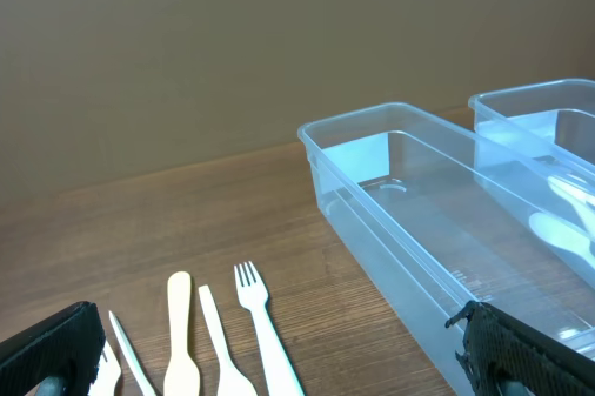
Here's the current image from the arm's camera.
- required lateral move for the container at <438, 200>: right
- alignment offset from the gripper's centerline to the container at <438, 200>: 0.17 m right, then 0.13 m down
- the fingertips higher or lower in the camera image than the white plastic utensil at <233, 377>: higher
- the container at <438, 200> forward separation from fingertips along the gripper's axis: 0.30 m
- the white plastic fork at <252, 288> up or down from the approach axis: down
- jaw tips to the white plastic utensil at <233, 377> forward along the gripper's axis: 0.12 m
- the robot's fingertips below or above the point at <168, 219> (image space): below
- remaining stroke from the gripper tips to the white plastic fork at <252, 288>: 0.21 m
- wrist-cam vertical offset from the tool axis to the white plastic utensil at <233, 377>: 0.18 m down
